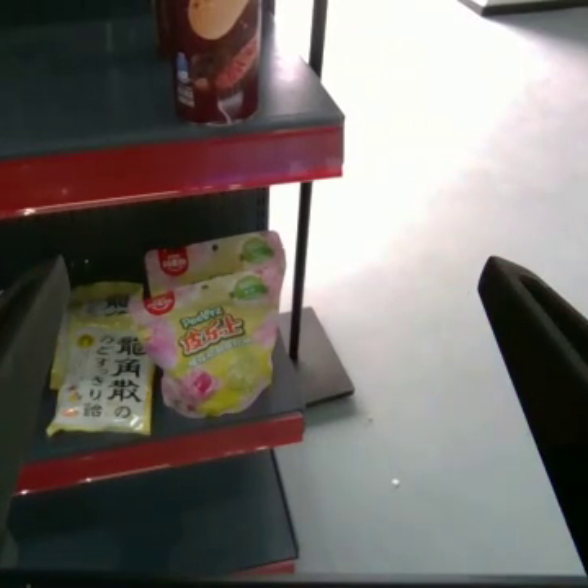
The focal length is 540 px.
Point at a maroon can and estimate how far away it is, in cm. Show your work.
Pixel: (216, 25)
Opposite edges: (173, 62), (258, 62)
Size in the image = 258 - 173 = 85 px
Real size ≈ 6.1 cm
Distance = focal length × real size / size in the image = 540 × 6.1 / 85 = 38.8 cm
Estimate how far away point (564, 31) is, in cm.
311.5
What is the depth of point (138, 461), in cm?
70.4
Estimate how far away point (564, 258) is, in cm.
191.8
